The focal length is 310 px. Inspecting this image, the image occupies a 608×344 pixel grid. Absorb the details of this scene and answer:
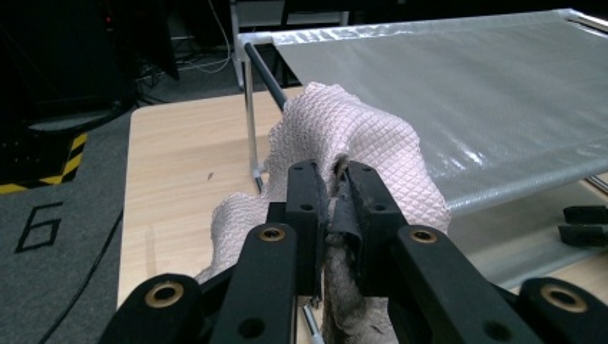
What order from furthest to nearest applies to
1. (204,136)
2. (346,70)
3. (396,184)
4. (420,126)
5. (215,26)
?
(215,26), (204,136), (346,70), (420,126), (396,184)

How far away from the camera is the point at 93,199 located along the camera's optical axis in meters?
1.173

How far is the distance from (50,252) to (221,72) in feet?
4.678

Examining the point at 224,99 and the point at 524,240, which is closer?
the point at 524,240

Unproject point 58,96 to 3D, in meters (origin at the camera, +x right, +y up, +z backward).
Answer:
(-1.144, 0.349, -1.440)

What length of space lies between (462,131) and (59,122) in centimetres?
180.2

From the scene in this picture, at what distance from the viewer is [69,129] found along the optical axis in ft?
4.693

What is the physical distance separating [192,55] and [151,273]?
2.184 meters

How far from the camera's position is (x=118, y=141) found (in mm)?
1439

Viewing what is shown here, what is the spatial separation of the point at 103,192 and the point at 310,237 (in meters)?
1.369

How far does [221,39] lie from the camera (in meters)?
2.119

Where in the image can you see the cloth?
(344, 144)

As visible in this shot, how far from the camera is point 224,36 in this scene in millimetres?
2067

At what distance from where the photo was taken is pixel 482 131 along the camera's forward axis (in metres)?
0.221

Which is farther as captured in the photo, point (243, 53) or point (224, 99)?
point (224, 99)

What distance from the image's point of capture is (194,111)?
55.7cm

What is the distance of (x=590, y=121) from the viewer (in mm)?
238

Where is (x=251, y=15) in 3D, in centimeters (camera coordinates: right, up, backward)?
(-31.7, 97.5, -192.7)
